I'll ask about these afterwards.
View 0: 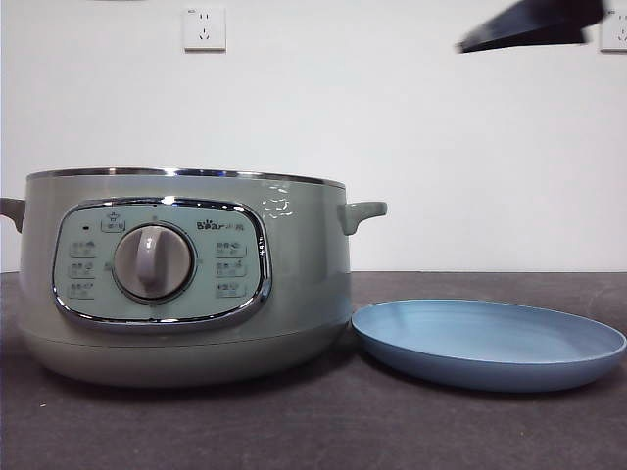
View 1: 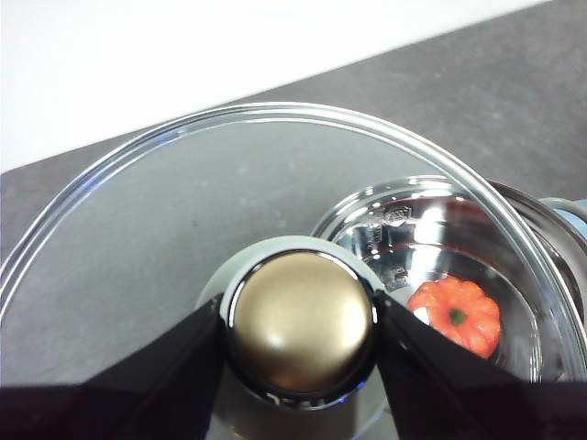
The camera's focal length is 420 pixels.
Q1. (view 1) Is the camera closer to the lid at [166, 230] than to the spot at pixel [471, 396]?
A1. no

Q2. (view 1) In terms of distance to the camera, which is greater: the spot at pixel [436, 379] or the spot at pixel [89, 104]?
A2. the spot at pixel [89, 104]

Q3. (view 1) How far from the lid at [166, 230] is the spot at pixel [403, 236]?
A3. 35 cm

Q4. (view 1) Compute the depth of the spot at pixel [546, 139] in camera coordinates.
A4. 62 cm

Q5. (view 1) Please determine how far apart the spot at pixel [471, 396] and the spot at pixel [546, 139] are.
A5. 66 cm

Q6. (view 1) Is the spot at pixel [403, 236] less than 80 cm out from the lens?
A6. yes

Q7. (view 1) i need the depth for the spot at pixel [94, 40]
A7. 65 cm

